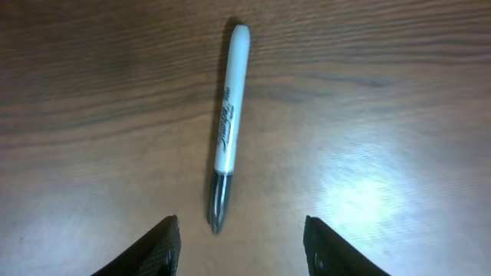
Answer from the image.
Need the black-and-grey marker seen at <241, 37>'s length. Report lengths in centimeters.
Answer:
14 centimeters.
